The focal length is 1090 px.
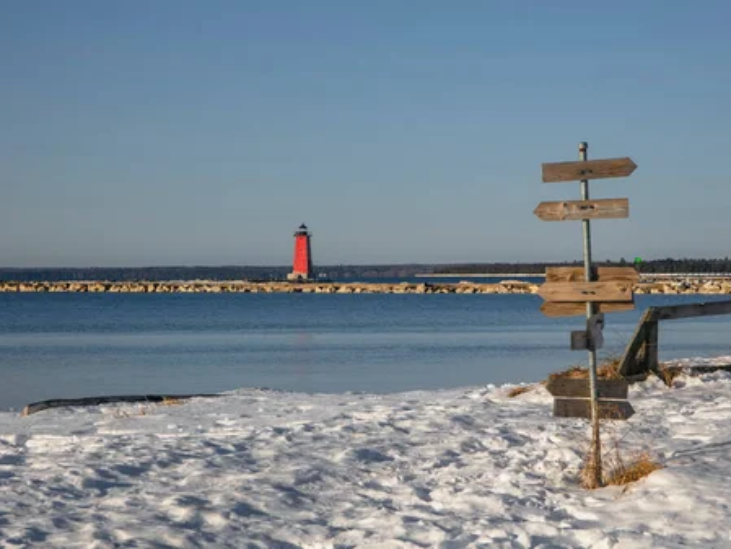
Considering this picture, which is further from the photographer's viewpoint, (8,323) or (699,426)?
(8,323)

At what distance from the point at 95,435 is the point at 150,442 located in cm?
96

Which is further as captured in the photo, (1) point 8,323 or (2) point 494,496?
(1) point 8,323

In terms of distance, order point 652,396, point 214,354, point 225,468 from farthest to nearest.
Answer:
point 214,354, point 652,396, point 225,468

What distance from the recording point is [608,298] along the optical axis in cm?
876

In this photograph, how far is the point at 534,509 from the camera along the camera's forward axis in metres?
7.84

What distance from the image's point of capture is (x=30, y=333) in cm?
4789

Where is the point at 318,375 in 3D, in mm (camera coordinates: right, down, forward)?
(-1103, 2359, 25522)

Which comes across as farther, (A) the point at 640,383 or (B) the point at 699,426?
(A) the point at 640,383

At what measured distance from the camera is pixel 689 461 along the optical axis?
8.81 metres

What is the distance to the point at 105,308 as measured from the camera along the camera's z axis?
7610 centimetres

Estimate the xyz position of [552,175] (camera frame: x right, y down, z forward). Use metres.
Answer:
(1.56, -0.83, 9.09)

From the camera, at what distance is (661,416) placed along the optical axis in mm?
11281

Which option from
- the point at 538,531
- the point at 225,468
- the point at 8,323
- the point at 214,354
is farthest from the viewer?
the point at 8,323

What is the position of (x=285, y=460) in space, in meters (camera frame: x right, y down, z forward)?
(-0.70, 1.62, 9.55)

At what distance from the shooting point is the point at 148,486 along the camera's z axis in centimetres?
850

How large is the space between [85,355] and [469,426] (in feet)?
79.9

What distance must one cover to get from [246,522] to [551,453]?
10.3 ft

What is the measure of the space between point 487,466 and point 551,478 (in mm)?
614

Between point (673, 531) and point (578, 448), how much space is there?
8.42 ft

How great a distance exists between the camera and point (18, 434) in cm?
1106

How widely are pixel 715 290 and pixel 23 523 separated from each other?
75.8 m

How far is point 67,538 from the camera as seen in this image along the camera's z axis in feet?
22.9
